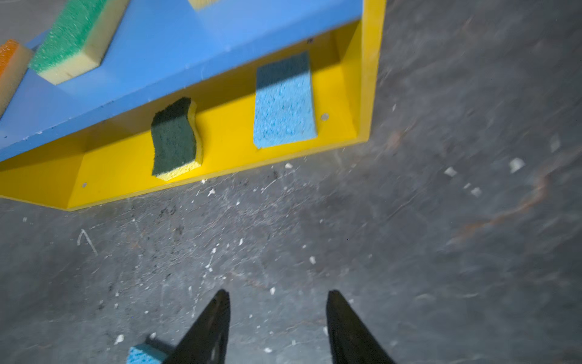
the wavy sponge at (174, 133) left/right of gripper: Left.
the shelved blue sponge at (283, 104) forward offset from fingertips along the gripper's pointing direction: 8 inches.
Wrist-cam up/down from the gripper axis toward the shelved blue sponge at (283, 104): Up.
